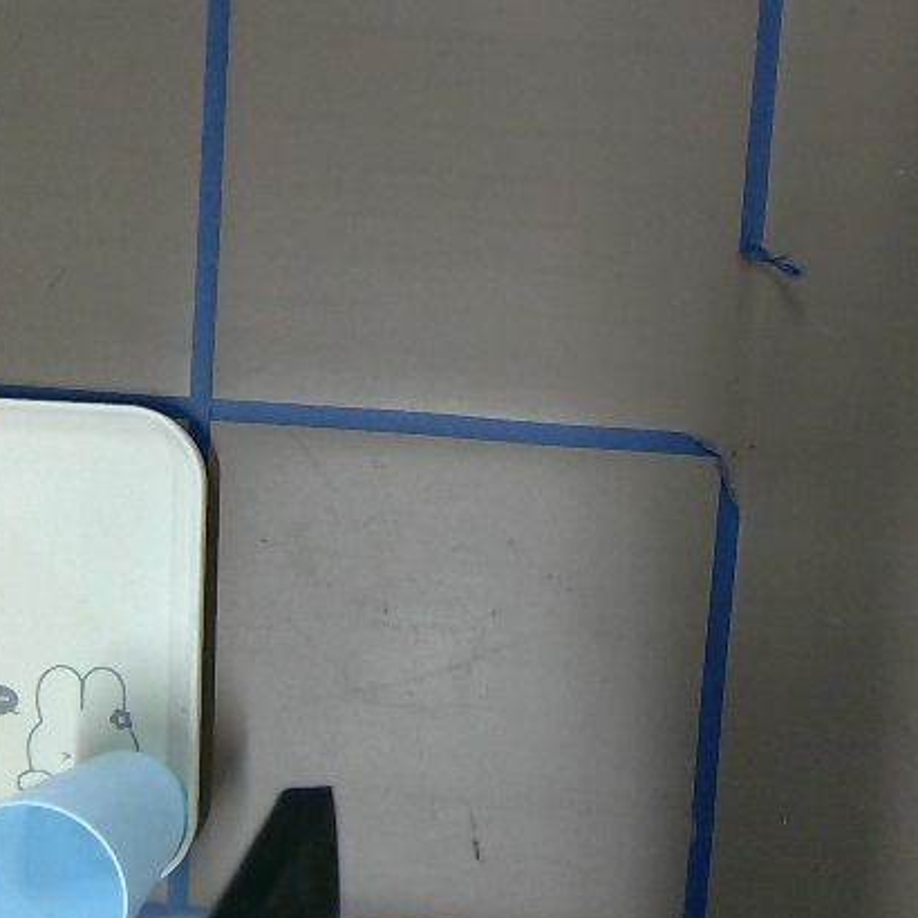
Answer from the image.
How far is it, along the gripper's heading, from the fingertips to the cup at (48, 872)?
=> 27.4cm
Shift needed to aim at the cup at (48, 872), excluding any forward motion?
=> Left by 24.9cm / down by 16.6cm
